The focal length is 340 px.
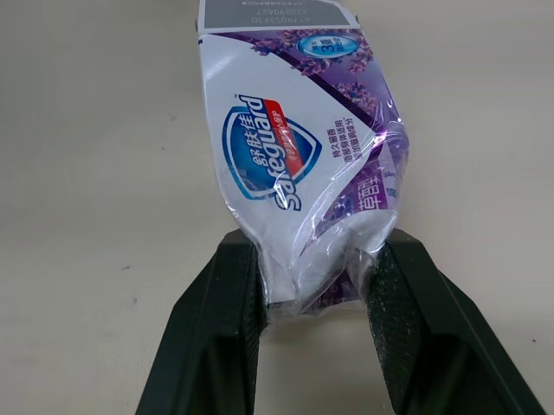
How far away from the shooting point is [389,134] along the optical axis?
0.305ft

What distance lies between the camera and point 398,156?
90 mm

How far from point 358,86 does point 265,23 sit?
1.67 inches

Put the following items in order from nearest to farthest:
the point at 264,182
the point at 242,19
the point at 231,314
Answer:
1. the point at 231,314
2. the point at 264,182
3. the point at 242,19

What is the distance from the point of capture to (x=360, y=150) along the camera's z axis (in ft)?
0.29

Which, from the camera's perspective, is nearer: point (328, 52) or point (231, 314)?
point (231, 314)

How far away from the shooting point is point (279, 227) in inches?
3.14

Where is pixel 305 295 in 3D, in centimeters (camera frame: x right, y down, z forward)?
(0.6, 1.9, 7.5)

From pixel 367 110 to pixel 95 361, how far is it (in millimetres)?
107

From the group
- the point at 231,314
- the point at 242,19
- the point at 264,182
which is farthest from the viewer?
the point at 242,19

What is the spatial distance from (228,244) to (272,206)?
1.4 cm

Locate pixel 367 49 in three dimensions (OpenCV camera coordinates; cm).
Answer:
(3.0, -5.2, 11.1)

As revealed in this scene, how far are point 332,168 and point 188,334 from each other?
0.05m

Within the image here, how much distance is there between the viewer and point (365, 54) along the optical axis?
4.30 inches

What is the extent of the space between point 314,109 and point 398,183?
3.2 centimetres

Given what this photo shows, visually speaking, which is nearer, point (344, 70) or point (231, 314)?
point (231, 314)

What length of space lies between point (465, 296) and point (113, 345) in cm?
9.4

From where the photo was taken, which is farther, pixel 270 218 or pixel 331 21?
pixel 331 21

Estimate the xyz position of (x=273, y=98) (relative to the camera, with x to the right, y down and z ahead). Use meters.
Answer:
(-0.001, -0.032, 0.099)

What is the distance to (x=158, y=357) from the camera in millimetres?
58

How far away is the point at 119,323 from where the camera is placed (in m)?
0.10

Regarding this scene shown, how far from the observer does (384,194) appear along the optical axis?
83 mm

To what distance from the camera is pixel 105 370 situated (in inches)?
3.75
